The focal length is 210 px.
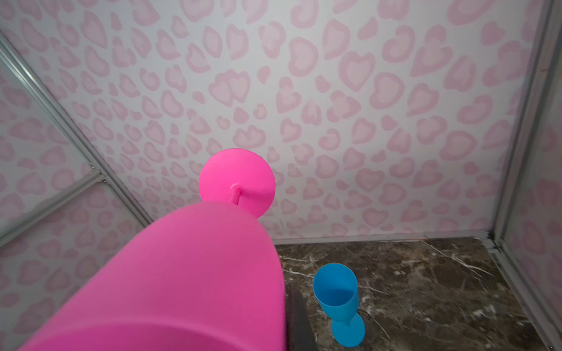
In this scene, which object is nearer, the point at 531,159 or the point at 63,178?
the point at 531,159

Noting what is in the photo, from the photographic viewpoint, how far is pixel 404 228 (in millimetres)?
632

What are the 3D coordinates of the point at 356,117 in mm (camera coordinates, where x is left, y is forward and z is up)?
(-179, 505, 128)

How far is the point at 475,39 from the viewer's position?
15.06 inches

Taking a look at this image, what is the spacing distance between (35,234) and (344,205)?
0.92 meters

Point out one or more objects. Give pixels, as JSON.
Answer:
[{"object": "bowl", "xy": [195, 269]}, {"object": "blue wine glass", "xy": [338, 298]}]

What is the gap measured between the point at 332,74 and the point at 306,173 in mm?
253

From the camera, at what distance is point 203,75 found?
1.797 ft

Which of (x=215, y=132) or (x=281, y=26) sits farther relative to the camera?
(x=215, y=132)

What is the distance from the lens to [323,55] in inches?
18.08

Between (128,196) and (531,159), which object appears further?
(128,196)

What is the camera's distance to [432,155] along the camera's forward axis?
503 mm

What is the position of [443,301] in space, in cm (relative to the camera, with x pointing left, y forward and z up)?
(-35.8, 45.7, -26.0)

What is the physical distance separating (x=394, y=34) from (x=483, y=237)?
0.54 m

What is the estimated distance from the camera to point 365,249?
61.9 centimetres

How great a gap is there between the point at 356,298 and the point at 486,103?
1.457ft

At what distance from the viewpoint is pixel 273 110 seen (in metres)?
0.55

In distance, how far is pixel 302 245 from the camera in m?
0.71
